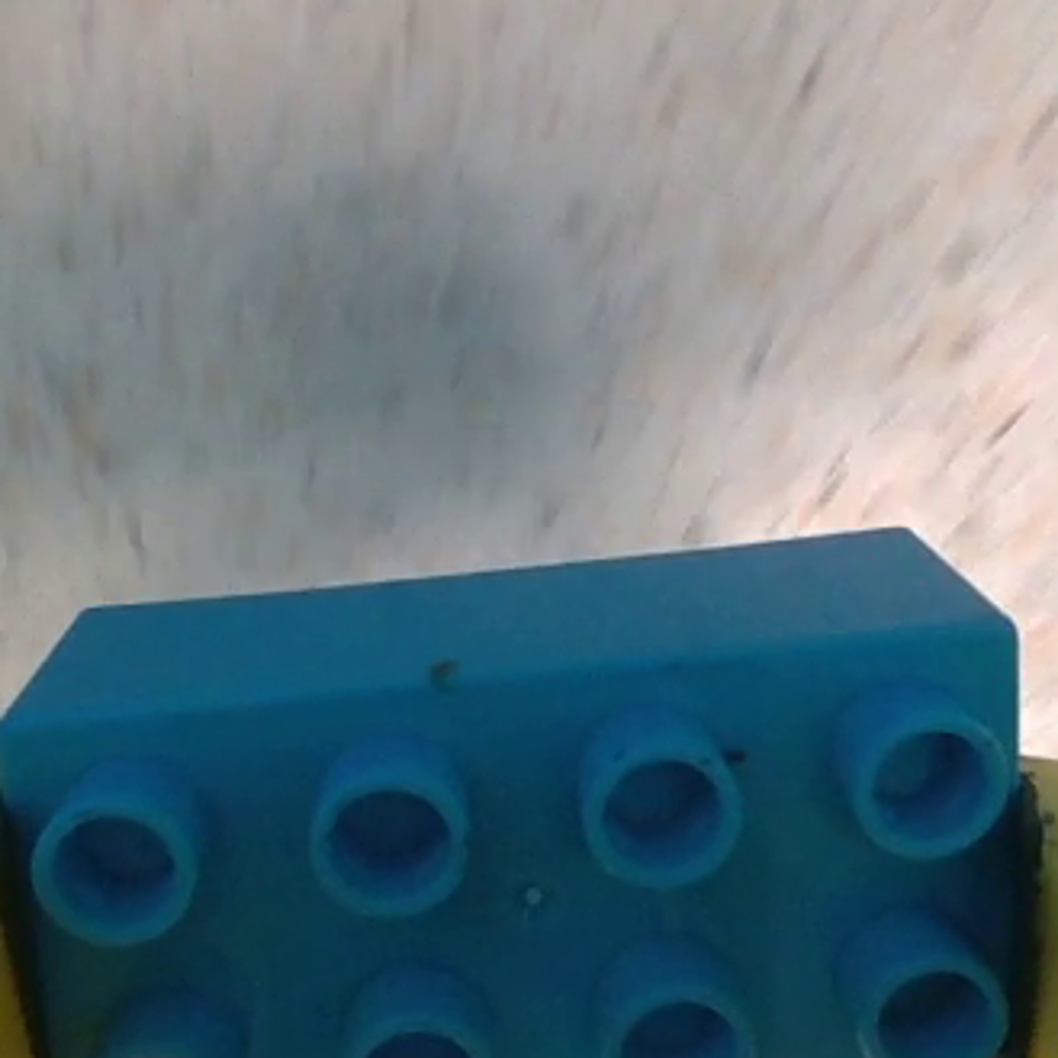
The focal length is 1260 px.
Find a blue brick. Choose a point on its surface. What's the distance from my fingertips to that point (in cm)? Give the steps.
Where the fingertips would meet: pixel (531, 830), depth ≈ 9.3 cm
Blue brick: pixel (403, 857), depth ≈ 8.0 cm
Forward = object depth − fingertip depth = 8.0 − 9.3 = -1.3 cm
Right of the fingertips ≈ -0.8 cm
Down from the fingertips ≈ -0.3 cm
Distance = √(forward² + right² + down²) = √((-1.3)² + (-0.8)² + (-0.3)²) = 1.6 cm
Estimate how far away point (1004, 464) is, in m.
0.156
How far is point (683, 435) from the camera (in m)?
0.151
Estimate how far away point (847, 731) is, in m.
0.080
